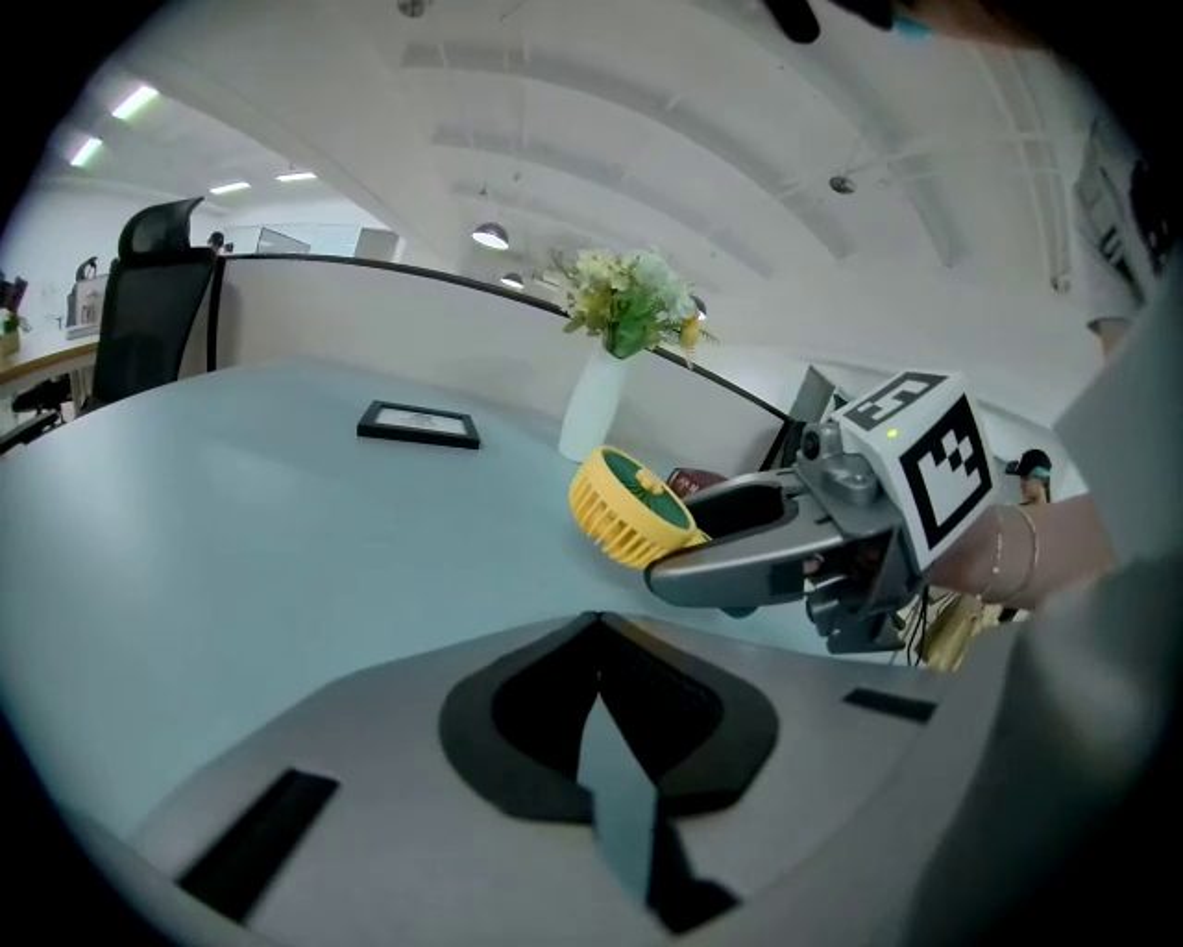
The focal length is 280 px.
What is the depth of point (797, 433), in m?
0.738
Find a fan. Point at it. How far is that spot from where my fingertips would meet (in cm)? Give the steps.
Where the fingertips would meet: pixel (612, 605), depth ~ 11.0 cm
Fan: pixel (627, 504), depth ~ 13.2 cm
Forward = object depth - fingertip depth = 13.2 - 11.0 = 2.2 cm
Right of the fingertips ~ 0.8 cm
Down from the fingertips ~ -4.0 cm
Distance = sqrt(forward**2 + right**2 + down**2) = sqrt(2.2**2 + 0.8**2 + (-4.0)**2) = 4.6 cm
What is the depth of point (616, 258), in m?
0.296
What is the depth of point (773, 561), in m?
0.108
